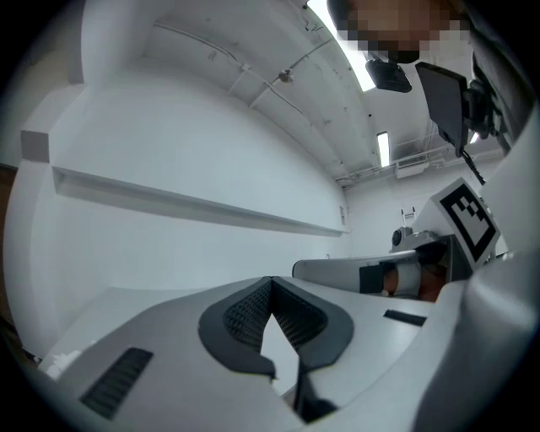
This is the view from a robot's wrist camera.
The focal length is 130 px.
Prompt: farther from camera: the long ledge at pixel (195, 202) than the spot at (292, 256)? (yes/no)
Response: No

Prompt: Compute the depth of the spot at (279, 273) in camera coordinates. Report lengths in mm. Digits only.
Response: 1512

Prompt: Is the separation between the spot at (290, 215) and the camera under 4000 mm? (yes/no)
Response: Yes

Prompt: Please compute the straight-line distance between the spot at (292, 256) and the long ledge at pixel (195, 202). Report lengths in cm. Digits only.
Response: 138.9

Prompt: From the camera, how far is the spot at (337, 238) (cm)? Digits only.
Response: 289.2

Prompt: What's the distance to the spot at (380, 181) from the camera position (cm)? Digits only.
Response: 295.8

